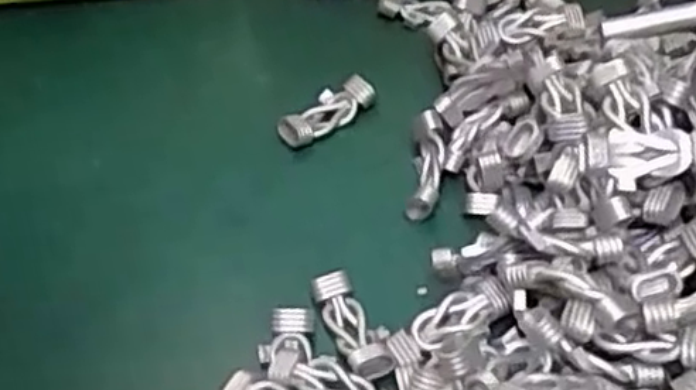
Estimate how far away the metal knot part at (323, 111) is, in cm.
39.0
